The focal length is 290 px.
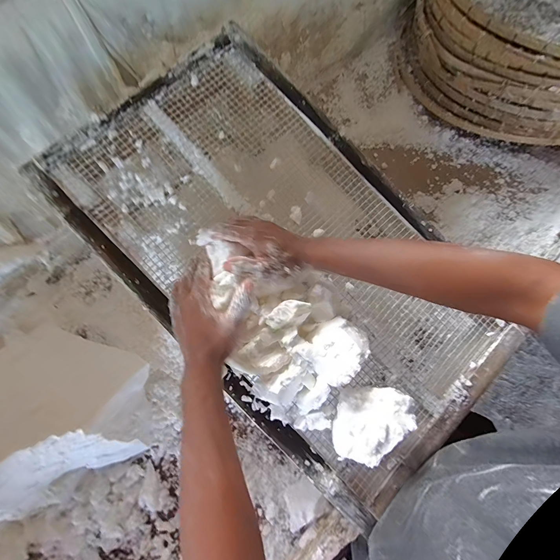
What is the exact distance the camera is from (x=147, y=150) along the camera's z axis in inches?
18.37

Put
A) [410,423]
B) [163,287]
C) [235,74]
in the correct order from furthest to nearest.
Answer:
[235,74] > [163,287] > [410,423]

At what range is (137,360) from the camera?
583mm

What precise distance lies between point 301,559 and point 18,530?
0.532 metres

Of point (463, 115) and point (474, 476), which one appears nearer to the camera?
point (474, 476)

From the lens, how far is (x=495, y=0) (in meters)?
0.704

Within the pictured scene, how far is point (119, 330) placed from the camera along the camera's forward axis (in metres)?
0.661

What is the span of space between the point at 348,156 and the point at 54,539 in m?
0.880

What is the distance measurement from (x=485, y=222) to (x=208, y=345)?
0.704 m

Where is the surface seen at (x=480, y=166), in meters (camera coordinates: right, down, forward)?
(0.533, -0.303, 0.769)

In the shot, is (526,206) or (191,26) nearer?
(191,26)

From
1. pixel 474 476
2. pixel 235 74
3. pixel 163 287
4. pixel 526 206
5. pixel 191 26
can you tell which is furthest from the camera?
pixel 526 206

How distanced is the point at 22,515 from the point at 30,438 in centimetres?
17.7

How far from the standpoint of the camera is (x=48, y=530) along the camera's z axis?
539 millimetres

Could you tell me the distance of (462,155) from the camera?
77.7cm

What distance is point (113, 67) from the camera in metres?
0.585

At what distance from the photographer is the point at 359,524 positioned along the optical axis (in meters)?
0.406

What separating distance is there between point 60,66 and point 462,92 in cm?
89.9

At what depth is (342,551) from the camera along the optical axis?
18.05 inches

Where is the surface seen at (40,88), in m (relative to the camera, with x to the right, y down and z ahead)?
(-0.451, -0.361, 0.544)

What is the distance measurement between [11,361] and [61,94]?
533 millimetres

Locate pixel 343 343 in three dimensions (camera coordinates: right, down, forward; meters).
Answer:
(0.085, 0.084, 0.387)
